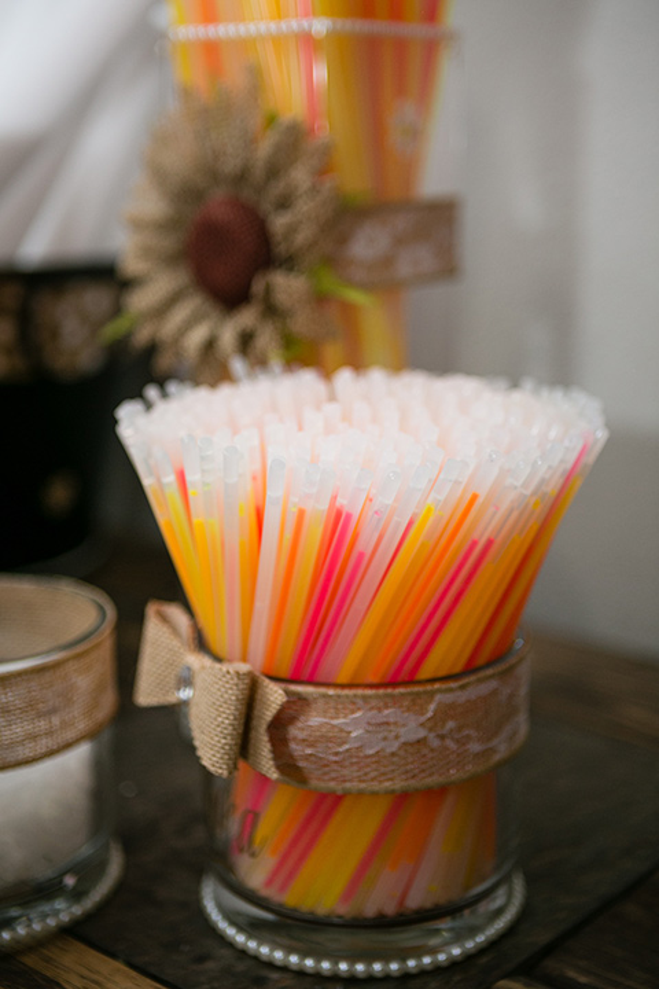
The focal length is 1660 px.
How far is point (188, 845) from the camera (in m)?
0.527
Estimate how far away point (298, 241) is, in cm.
57.5
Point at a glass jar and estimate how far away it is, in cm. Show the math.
Location: (364, 870)
Edges: (202, 881), (515, 861)
Span in pixels = sqrt((515 - 202)^2 + (881 - 861)^2) = 314 px
True span ≈ 8.6 cm
Distance = focal length * true span / span in pixels = 1660 * 8.6 / 314 = 45.5 cm
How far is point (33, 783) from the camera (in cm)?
47.6
